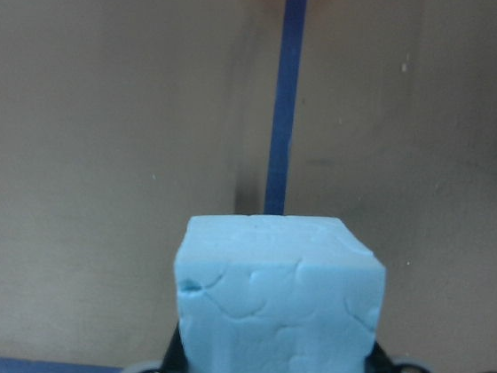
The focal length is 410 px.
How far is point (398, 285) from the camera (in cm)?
22.5
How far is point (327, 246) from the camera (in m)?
0.131
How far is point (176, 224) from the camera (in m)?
0.221
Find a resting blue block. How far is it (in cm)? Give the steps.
Location: (280, 292)
Edge pixels: (178, 307), (380, 307)
Apparent size = 380 - 178 = 202 px
True size: about 5.7 cm
Depth = focal length * true size / apparent size = 410 * 5.7 / 202 = 11.6 cm
